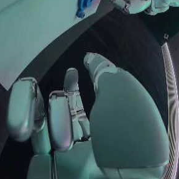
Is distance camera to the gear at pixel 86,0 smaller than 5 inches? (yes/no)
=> No
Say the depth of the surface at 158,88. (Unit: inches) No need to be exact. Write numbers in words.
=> Forty-seven inches
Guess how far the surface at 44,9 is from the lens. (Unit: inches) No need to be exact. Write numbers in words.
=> Four inches
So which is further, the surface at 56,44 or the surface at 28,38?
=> The surface at 56,44
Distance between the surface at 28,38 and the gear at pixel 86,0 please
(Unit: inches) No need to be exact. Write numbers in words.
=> Six inches
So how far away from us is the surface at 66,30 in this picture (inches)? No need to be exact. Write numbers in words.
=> Eight inches
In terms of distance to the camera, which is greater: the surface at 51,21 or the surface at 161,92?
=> The surface at 161,92
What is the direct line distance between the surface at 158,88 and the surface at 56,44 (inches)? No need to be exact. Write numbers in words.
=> Sixty-five inches
